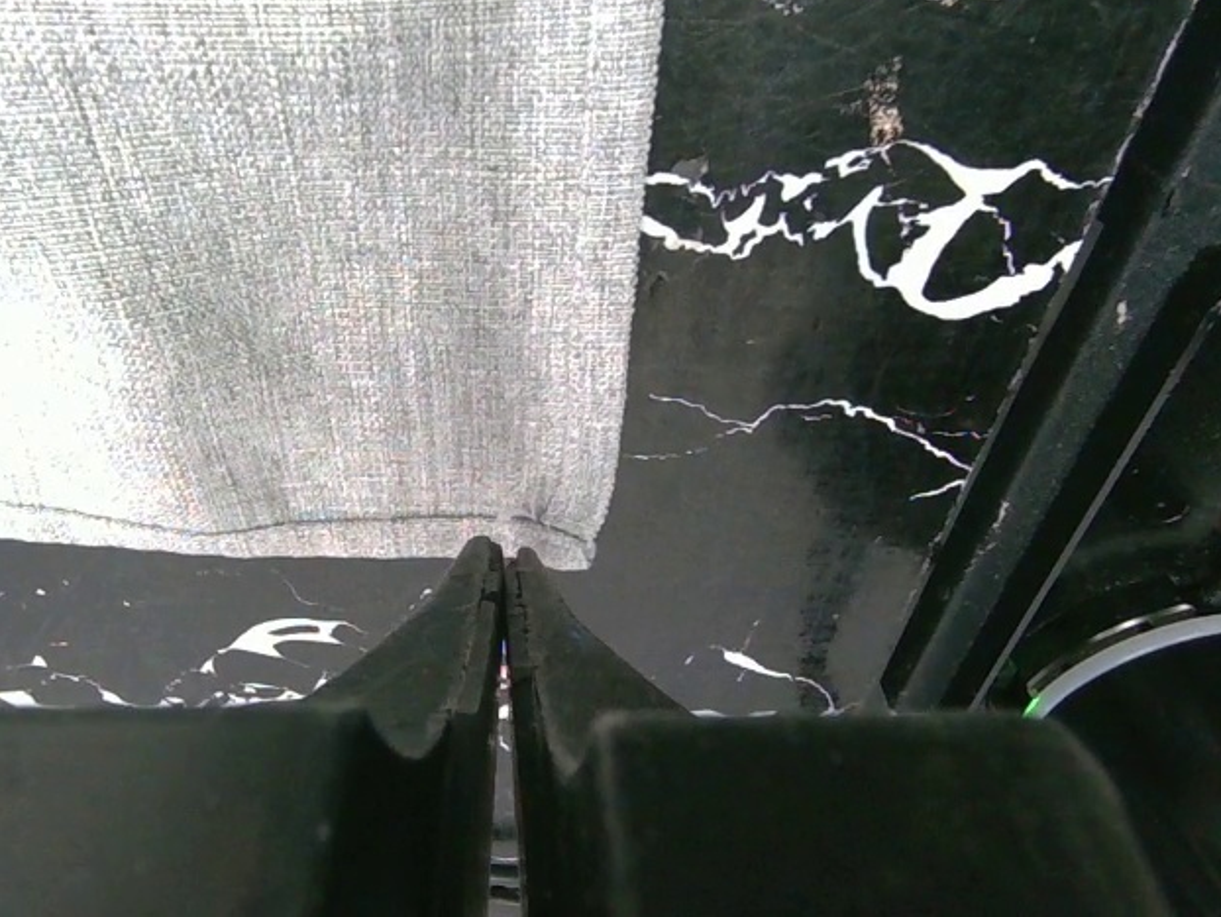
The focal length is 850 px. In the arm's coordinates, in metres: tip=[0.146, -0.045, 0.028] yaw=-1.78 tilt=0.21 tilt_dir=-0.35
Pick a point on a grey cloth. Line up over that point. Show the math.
Grey cloth: pixel (167, 240)
Where the gripper would land: (499, 495)
Offset right in the image: about -0.051 m
Offset up in the image: about 0.052 m
Image right, in the arm's axes = (cos(yaw), sin(yaw)) = (cos(-1.78), sin(-1.78)) = (-0.208, -0.978)
Image up, in the arm's axes = (-sin(yaw), cos(yaw)) = (0.978, -0.208)
Move = offset right * image right + offset up * image up = -0.051 * (-0.208, -0.978) + 0.052 * (0.978, -0.208) = (0.061, 0.039) m
New position = tip + move = (0.146, -0.045) + (0.061, 0.039) = (0.207, -0.006) m
Length of the move = sqrt(0.061^2 + 0.039^2) = 0.072 m
Lined up before moving (within 0.02 m)? 0.072 >= 0.02, so no
